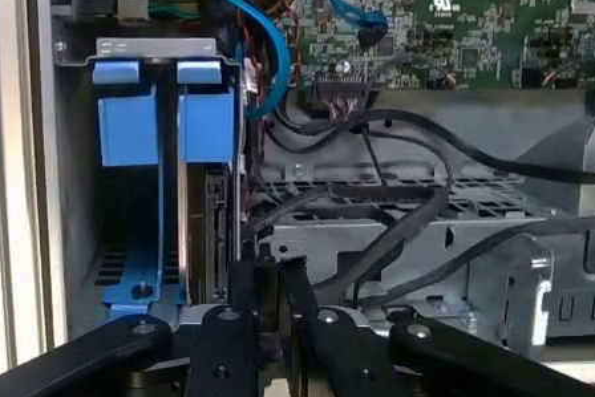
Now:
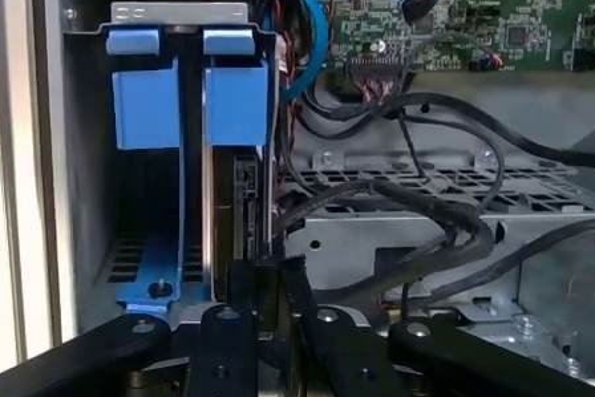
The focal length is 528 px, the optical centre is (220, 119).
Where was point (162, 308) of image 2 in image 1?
[144, 308]
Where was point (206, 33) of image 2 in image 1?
[179, 65]
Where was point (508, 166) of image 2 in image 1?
[464, 176]
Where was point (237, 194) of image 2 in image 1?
[208, 205]
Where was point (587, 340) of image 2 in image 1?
[519, 331]
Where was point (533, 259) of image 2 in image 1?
[478, 260]
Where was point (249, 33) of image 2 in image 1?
[216, 65]
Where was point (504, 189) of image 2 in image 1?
[457, 197]
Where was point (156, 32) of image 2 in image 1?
[136, 64]
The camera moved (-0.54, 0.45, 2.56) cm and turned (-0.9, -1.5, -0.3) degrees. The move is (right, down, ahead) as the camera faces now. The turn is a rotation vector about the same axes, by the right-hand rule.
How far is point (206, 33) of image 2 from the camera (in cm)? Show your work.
In image 1: (179, 65)
Lens distortion: small
Without the rotation = (179, 65) rotated by (0.9, 1.5, 0.3) degrees = (193, 57)
Shift in y = 57 - 33 = 24 px
Pixels from centre = 57 - 119 = -62 px
Depth = (focal length · move down - pixels from centre · move ahead) / shift = (528 · 0.45 - (-62) · 2.56) / 24 = (237.6 - (-158.72)) / 24 = 396.32 / 24 = 16.5 cm
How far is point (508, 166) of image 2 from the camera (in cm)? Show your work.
In image 1: (464, 176)
Lens distortion: small
Without the rotation = (464, 176) rotated by (0.9, 1.5, 0.3) degrees = (480, 170)
Shift in x = 480 - 508 = -28 px
Pixels from centre = 480 - 220 = 260 px
Depth = (focal length · move right - pixels from centre · move ahead) / shift = (528 · (-0.54) - 260 · 2.56) / (-28) = (-285.12 - 665.6) / (-28) = -950.72 / (-28) = 34.0 cm
